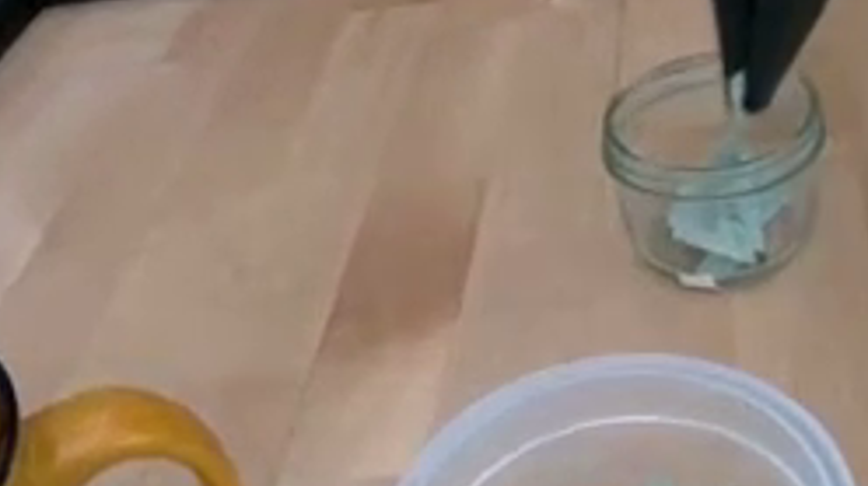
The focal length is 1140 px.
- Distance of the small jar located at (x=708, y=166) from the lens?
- 14.2 in.
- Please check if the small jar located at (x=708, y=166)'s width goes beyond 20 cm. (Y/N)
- N.
